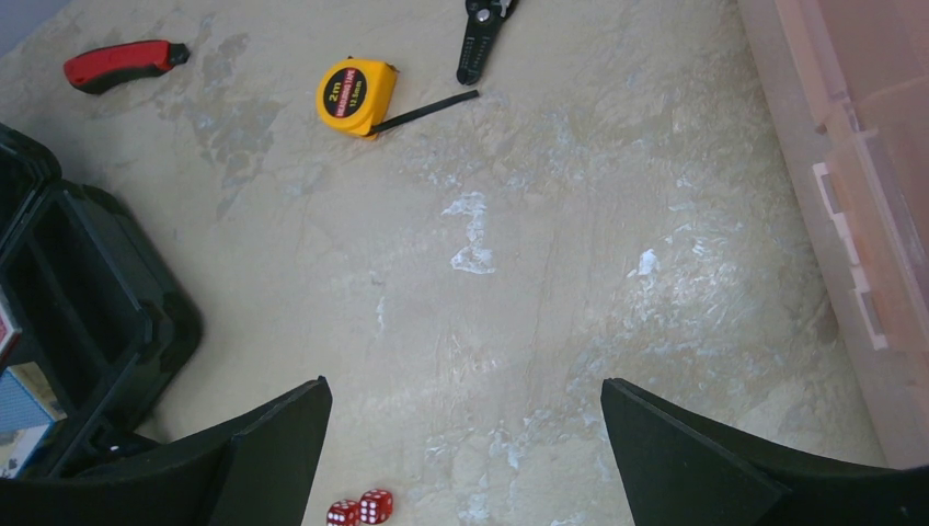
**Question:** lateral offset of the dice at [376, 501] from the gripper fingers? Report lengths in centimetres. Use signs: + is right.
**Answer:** -6.4

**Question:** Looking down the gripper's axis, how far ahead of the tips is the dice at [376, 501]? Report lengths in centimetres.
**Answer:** 5.3

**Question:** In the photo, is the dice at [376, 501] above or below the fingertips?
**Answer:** below

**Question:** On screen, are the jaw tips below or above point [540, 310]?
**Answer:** below

